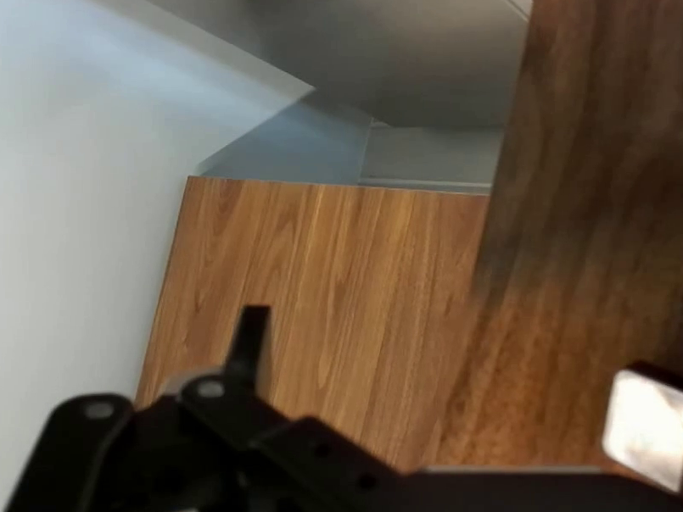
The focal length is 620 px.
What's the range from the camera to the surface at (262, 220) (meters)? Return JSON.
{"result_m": 0.724}
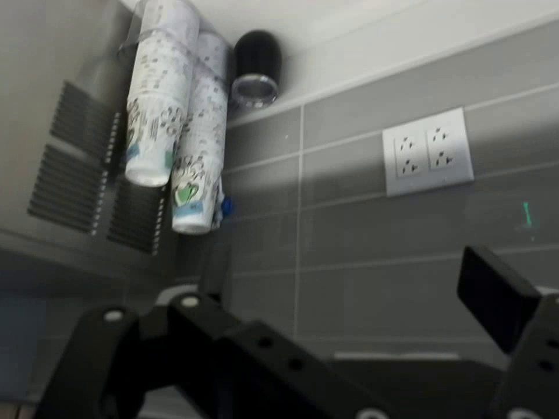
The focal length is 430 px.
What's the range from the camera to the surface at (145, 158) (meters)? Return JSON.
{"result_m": 0.516}
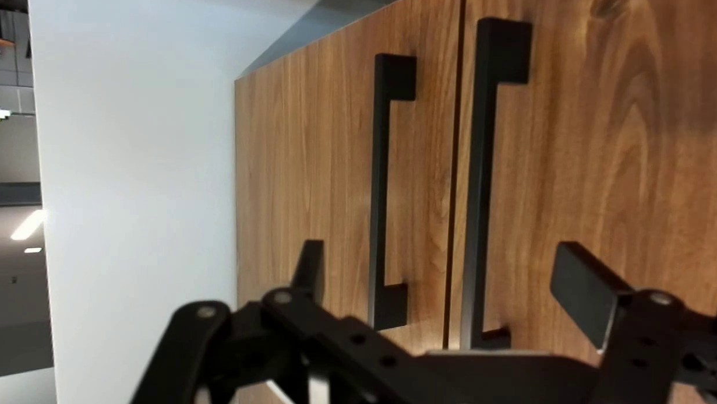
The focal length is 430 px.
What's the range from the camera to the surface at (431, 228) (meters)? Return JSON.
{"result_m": 0.336}
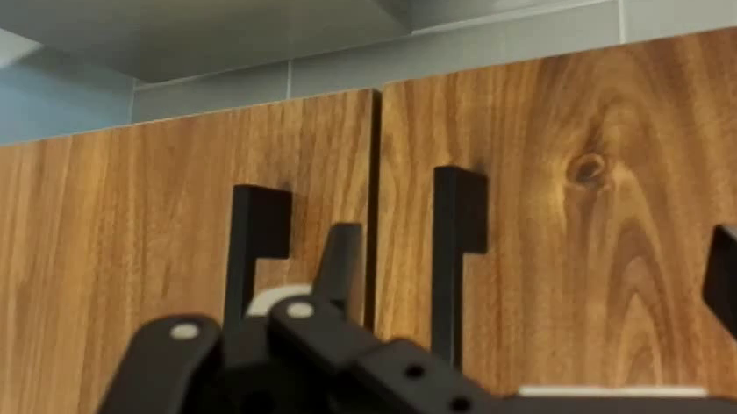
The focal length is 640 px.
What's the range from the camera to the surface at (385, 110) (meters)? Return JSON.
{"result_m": 0.316}
